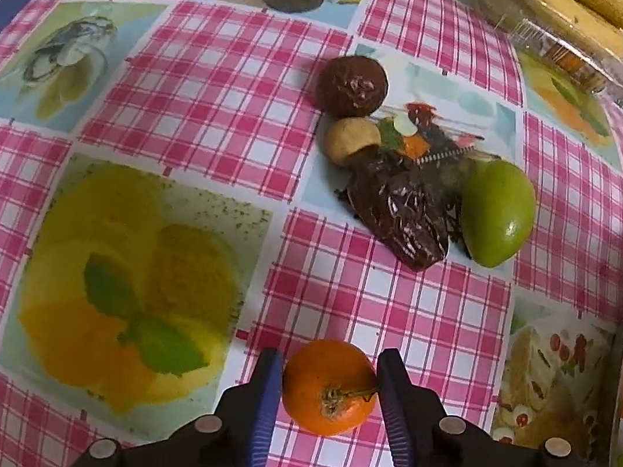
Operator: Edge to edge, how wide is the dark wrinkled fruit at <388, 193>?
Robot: Roughly 3cm.
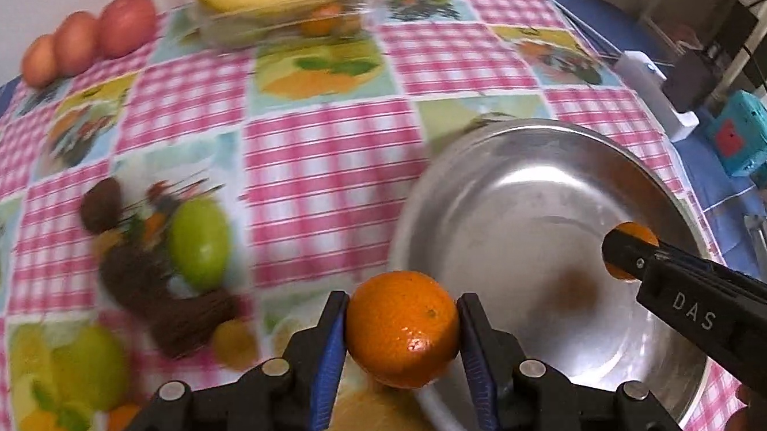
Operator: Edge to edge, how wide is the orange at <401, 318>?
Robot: Roughly 3cm.
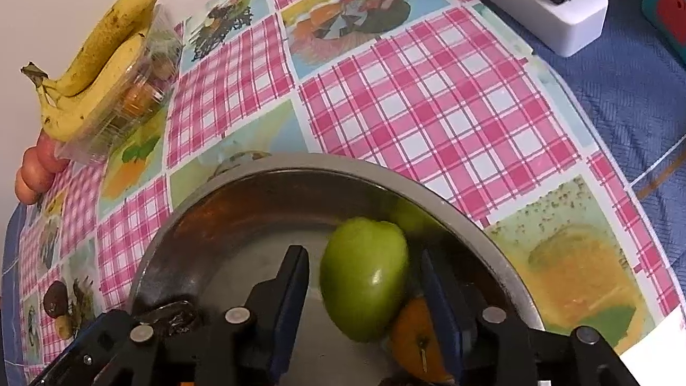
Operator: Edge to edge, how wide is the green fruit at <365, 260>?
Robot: Roughly 3cm.
